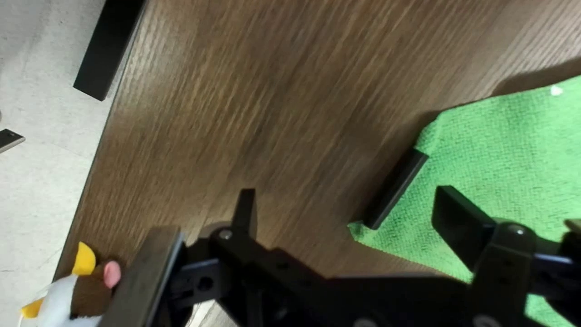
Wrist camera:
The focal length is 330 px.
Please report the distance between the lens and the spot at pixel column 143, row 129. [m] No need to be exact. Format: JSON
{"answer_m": 0.16}
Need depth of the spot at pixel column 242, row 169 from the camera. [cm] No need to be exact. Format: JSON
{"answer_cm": 18}
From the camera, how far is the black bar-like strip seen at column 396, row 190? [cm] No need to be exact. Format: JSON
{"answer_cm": 18}
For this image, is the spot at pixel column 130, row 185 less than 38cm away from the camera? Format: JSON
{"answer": true}
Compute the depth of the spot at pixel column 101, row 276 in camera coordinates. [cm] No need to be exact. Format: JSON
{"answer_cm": 19}
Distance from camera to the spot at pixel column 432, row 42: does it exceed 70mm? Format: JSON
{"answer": true}
